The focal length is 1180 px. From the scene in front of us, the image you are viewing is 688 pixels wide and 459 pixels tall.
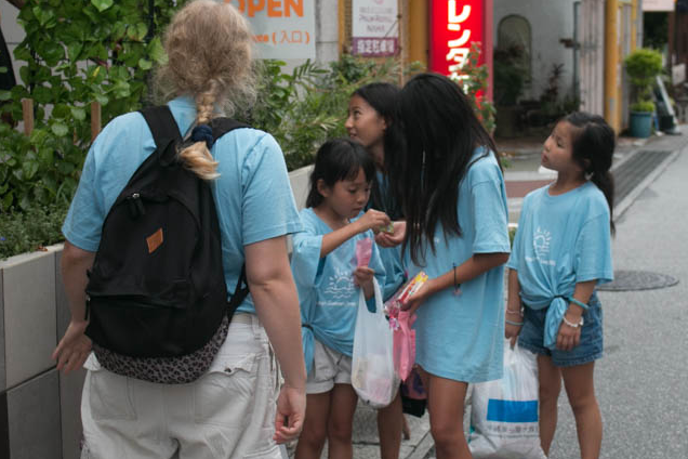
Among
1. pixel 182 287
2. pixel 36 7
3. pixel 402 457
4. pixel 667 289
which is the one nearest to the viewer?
pixel 182 287

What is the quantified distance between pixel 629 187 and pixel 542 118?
8.52m

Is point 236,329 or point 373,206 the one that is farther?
point 373,206

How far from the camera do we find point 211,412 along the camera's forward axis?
298cm

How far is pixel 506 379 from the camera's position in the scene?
4506 mm

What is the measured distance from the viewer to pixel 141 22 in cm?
456

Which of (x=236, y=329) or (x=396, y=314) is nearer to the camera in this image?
(x=236, y=329)

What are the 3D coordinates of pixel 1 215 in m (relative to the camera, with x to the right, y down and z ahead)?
(-1.16, -0.05, 4.08)

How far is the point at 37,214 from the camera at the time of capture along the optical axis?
4.08 m

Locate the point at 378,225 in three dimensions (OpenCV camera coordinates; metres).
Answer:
(0.12, -0.01, 4.02)

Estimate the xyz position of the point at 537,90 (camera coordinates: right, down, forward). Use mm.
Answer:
(4050, -2918, 24542)

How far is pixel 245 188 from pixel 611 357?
181 inches

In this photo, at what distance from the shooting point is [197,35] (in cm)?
299

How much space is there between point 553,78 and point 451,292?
825 inches

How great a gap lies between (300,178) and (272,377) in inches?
105

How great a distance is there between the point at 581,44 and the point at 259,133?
20.4 m

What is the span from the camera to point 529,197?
4.89m

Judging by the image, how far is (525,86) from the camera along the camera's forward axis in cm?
2437

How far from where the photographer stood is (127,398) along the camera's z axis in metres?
3.00

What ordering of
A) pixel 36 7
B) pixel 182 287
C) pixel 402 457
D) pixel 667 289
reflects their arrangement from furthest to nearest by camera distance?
pixel 667 289
pixel 402 457
pixel 36 7
pixel 182 287

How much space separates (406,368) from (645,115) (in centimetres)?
2235

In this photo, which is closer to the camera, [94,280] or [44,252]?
[94,280]

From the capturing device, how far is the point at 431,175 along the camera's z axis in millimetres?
4029
